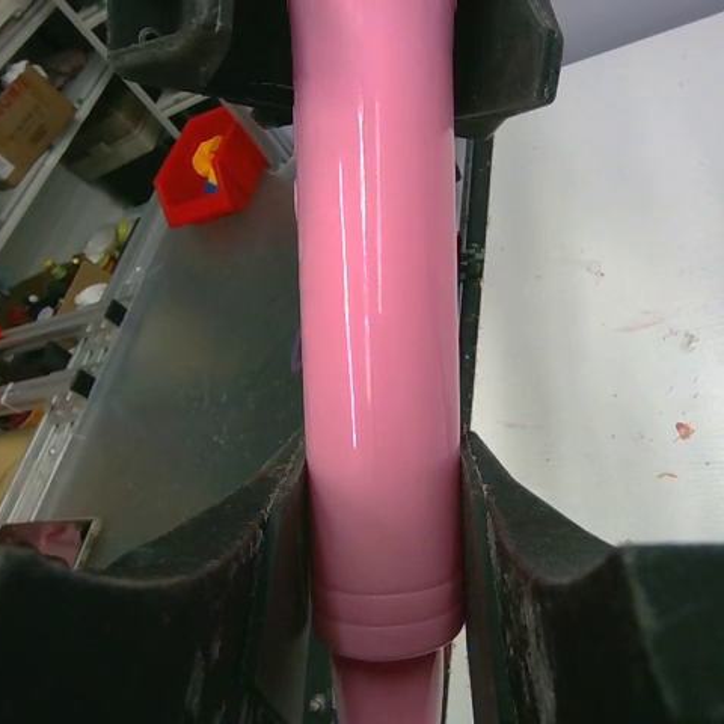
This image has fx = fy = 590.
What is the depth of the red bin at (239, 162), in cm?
85.2
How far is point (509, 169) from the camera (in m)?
0.635
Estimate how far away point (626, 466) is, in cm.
40.7
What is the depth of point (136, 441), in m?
0.664
